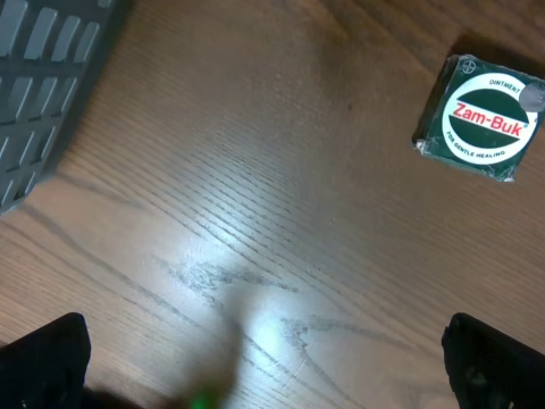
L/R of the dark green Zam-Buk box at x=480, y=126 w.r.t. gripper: Right.
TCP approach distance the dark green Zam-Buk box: 6.2 in.
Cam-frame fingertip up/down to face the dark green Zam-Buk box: Up.
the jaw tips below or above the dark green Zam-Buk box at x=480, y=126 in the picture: Below.
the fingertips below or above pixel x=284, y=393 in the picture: Above.
